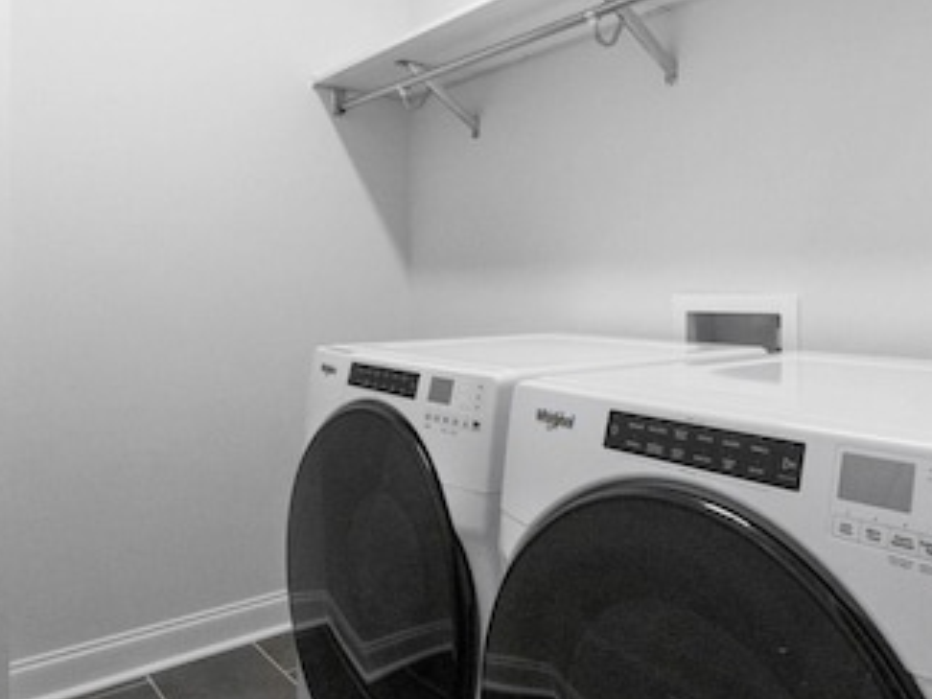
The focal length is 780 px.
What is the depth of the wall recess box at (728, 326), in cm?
158.3
